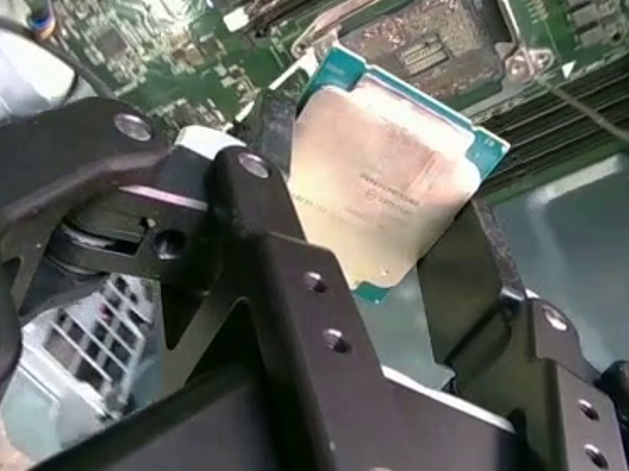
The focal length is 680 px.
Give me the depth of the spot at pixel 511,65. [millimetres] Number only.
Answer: 300
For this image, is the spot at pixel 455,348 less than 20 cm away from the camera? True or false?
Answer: true
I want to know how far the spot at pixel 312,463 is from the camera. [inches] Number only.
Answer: 2.5
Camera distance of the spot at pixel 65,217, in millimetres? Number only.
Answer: 97
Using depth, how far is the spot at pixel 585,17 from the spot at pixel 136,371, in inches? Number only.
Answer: 12.1
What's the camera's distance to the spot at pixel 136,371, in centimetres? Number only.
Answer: 40.5
